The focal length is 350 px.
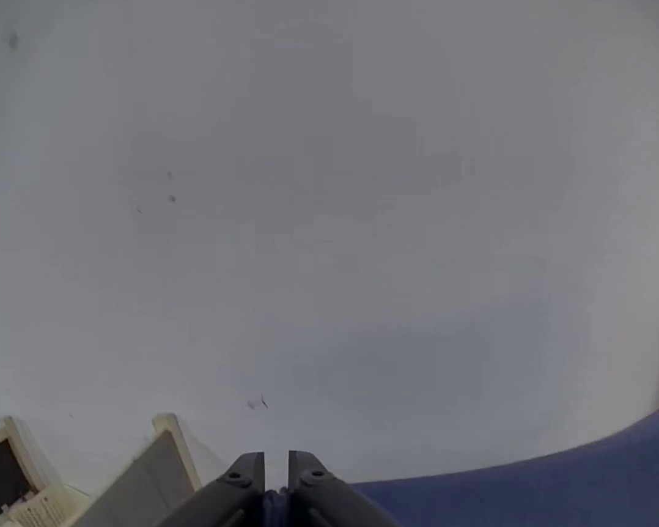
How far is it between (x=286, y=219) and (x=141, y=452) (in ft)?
2.187

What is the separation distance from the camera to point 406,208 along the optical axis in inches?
29.44

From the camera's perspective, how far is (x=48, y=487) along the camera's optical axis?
0.956 meters

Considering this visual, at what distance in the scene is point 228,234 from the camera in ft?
2.576

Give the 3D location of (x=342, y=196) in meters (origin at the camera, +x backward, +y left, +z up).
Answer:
(-0.757, -0.031, 0.146)

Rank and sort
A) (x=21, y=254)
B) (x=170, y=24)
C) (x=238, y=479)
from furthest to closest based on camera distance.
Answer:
(x=21, y=254), (x=170, y=24), (x=238, y=479)

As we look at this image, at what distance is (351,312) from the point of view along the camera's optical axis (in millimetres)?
781

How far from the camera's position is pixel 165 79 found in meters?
0.753

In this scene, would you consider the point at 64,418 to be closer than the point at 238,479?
No

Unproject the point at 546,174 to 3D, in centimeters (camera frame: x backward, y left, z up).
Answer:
(-71.0, -50.6, 21.9)

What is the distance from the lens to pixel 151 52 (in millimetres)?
746

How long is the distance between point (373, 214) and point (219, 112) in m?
0.428

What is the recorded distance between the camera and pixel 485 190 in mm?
729

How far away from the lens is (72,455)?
919 millimetres

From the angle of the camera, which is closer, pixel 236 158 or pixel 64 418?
pixel 236 158

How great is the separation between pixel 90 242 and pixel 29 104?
22.68 inches

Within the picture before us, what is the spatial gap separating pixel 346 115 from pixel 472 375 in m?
0.661

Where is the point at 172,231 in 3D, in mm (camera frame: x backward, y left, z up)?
(-795, 380, 87)

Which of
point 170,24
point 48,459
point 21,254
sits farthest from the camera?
point 48,459

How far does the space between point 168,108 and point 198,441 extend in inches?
35.94

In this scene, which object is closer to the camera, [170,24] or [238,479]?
[238,479]

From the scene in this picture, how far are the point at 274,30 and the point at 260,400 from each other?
91.9 cm

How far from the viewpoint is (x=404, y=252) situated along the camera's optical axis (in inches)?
29.83
